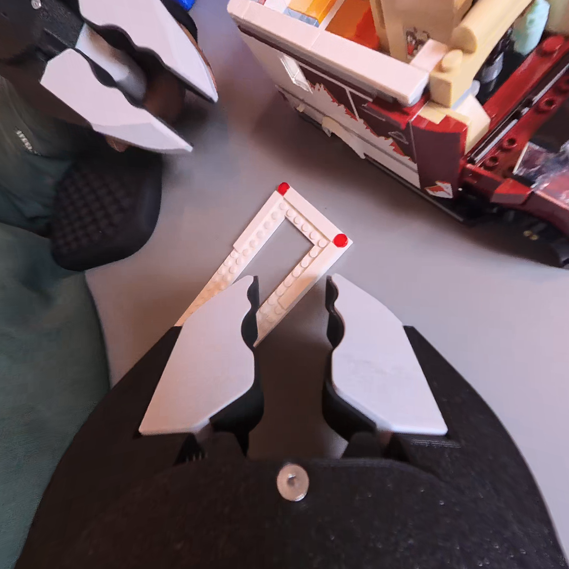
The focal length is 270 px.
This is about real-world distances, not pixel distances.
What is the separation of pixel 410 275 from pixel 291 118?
137 millimetres

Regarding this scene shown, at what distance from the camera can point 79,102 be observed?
0.515ft

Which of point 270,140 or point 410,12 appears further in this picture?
point 270,140

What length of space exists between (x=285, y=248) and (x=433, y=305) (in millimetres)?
93

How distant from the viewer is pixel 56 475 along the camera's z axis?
0.054 meters

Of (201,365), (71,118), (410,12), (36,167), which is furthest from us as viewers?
(36,167)

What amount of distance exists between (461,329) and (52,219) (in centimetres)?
41.8

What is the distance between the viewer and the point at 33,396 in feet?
0.698

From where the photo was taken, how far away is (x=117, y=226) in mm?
249

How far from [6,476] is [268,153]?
0.938ft

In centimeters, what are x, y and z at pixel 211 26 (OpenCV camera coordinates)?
(-6.5, -23.2, 25.4)

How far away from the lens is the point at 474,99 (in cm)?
8.4

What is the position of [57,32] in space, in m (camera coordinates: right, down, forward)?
(-0.128, -0.142, 0.162)

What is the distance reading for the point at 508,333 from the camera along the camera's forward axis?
4.35 inches

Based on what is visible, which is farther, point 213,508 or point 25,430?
point 25,430

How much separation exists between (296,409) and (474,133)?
15.1 centimetres

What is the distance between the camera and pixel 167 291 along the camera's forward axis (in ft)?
0.757

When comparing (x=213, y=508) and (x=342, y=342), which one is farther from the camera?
(x=342, y=342)

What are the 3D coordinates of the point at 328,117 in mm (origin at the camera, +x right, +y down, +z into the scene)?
(24, -89, 146)

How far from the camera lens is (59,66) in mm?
158

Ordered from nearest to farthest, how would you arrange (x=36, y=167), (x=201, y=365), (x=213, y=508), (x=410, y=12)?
(x=213, y=508), (x=201, y=365), (x=410, y=12), (x=36, y=167)

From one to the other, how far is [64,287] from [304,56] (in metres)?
0.317

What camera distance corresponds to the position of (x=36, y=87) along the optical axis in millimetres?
164
